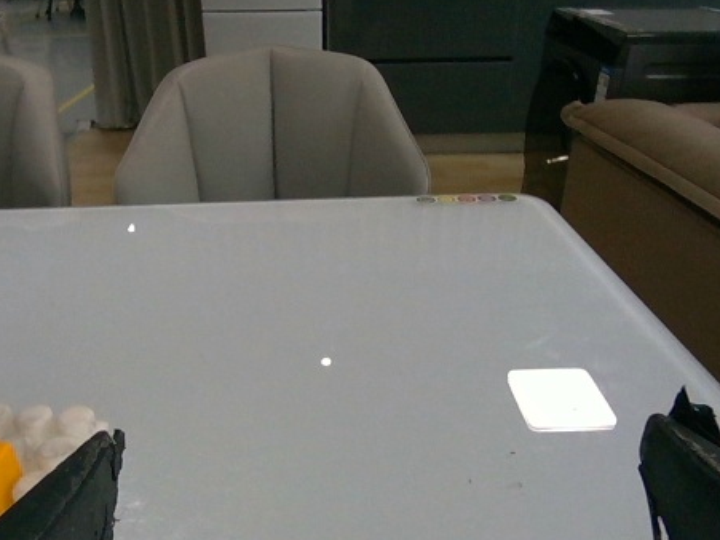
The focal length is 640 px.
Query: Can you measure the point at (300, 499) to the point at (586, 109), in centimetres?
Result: roughly 155 cm
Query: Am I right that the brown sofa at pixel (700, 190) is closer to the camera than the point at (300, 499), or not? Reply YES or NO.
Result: NO.
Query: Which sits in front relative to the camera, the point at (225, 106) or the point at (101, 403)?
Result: The point at (101, 403) sits closer.
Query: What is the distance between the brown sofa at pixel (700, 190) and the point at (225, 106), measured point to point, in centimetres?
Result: roughly 89 cm
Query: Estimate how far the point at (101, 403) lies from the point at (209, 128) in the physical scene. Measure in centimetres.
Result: roughly 61 cm
